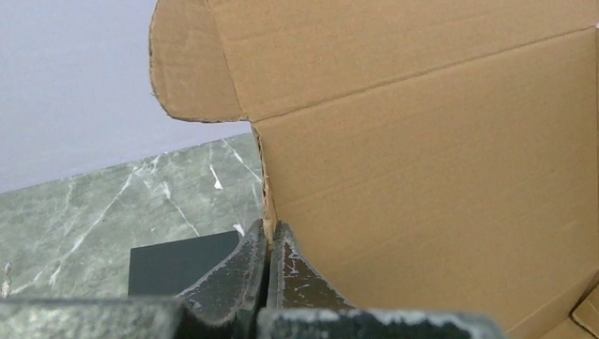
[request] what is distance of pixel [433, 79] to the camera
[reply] 8.1 inches
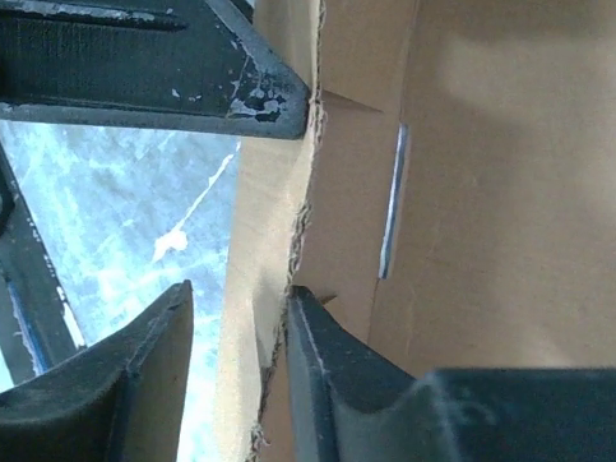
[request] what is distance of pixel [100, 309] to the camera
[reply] 13.9 inches
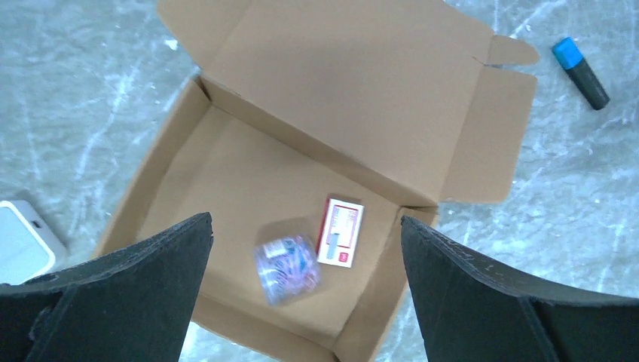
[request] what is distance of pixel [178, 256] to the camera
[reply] 4.5 inches
